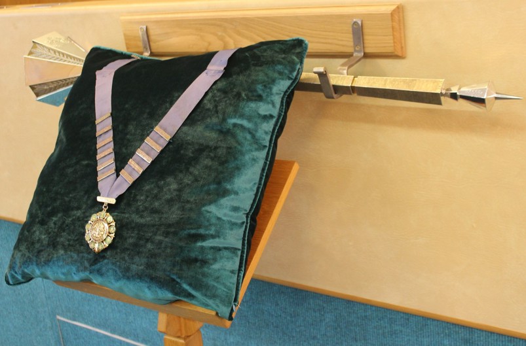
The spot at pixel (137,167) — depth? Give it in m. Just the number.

1.46

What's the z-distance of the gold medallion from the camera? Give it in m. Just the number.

1.45

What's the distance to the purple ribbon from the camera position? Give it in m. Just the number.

1.45

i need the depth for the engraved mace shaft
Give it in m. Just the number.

1.41

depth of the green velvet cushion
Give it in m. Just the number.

1.42

